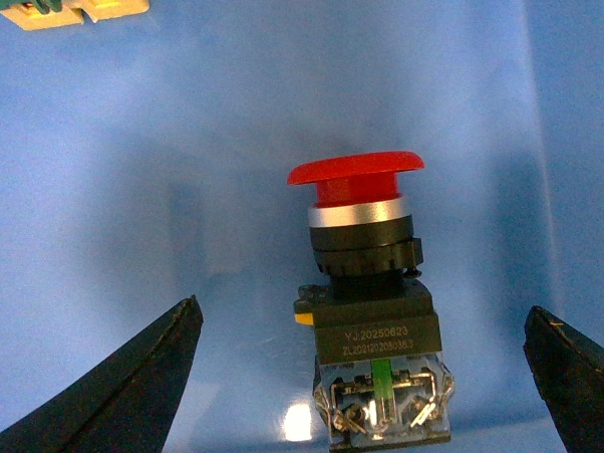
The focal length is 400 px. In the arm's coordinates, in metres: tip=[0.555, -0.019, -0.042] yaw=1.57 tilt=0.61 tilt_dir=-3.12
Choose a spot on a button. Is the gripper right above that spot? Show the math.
Button: pixel (365, 301)
Going straight down, the gripper lands at: (355, 302)
Offset right in the image ~ 0.003 m
Offset up in the image ~ 0.000 m
Image right, in the arm's axes = (cos(yaw), sin(yaw)) = (cos(1.57), sin(1.57)) = (0.001, 1.000)
Image up, in the arm's axes = (-sin(yaw), cos(yaw)) = (-1.000, 0.001)
Move = offset right * image right + offset up * image up = 0.003 * (0.001, 1.000) + 0.000 * (-1.000, 0.001) = (0.000, 0.003) m
Target = tip + move = (0.555, -0.019) + (0.000, 0.003) = (0.555, -0.016) m
Distance to move = sqrt(0.000**2 + 0.003**2) = 0.003 m
Lined up (within 0.02 m)? 0.003 < 0.02, so yes
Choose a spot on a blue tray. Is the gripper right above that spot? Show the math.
Blue tray: pixel (151, 173)
Going straight down, the gripper lands at: (355, 302)
Offset right in the image ~ -0.067 m
Offset up in the image ~ 0.037 m
Image right, in the arm's axes = (cos(yaw), sin(yaw)) = (cos(1.57), sin(1.57)) = (0.001, 1.000)
Image up, in the arm's axes = (-sin(yaw), cos(yaw)) = (-1.000, 0.001)
Move = offset right * image right + offset up * image up = -0.067 * (0.001, 1.000) + 0.037 * (-1.000, 0.001) = (-0.037, -0.067) m
Target = tip + move = (0.555, -0.019) + (-0.037, -0.067) = (0.518, -0.086) m
Distance to move = sqrt((-0.037)**2 + (-0.067)**2) = 0.077 m
Lined up (within 0.02 m)? 0.077 >= 0.02, so no
